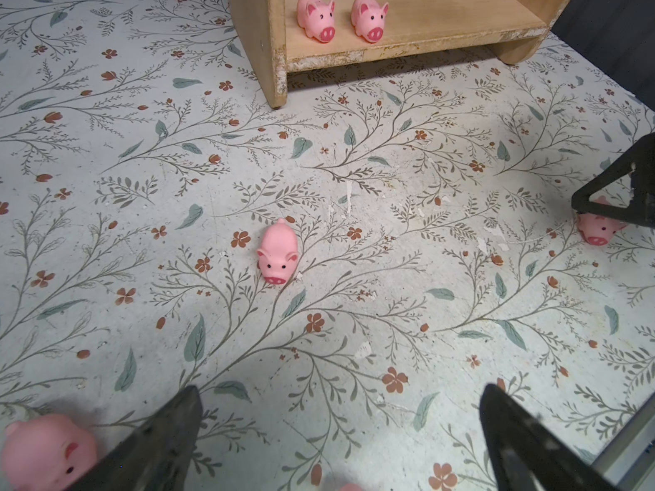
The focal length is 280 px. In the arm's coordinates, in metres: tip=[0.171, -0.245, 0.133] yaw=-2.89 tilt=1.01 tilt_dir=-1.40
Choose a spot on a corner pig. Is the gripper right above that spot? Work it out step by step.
Corner pig: pixel (316, 13)
Going straight down, the gripper lands at: (314, 412)
Error right in the image ~ -0.017 m
Error up in the image ~ 0.314 m
Image right, in the arm's axes = (cos(yaw), sin(yaw)) = (cos(-2.89), sin(-2.89)) = (-0.969, -0.249)
Image up, in the arm's axes = (-sin(yaw), cos(yaw)) = (0.249, -0.969)
Move = error right * image right + error up * image up = -0.017 * (-0.969, -0.249) + 0.314 * (0.249, -0.969) = (0.095, -0.300) m
Goal = tip + move = (0.171, -0.245) + (0.095, -0.300) = (0.266, -0.545) m
Length of the move = sqrt(0.095**2 + (-0.300)**2) = 0.315 m
Lined up (within 0.02 m)? 0.315 >= 0.02, so no
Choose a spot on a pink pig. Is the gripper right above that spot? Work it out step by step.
Pink pig: pixel (369, 15)
Going straight down, the gripper lands at: (314, 412)
Error right in the image ~ 0.037 m
Error up in the image ~ 0.328 m
Image right, in the arm's axes = (cos(yaw), sin(yaw)) = (cos(-2.89), sin(-2.89)) = (-0.969, -0.249)
Image up, in the arm's axes = (-sin(yaw), cos(yaw)) = (0.249, -0.969)
Move = error right * image right + error up * image up = 0.037 * (-0.969, -0.249) + 0.328 * (0.249, -0.969) = (0.046, -0.327) m
Goal = tip + move = (0.171, -0.245) + (0.046, -0.327) = (0.217, -0.572) m
Length of the move = sqrt(0.046**2 + (-0.327)**2) = 0.330 m
Lined up (within 0.02 m)? 0.330 >= 0.02, so no
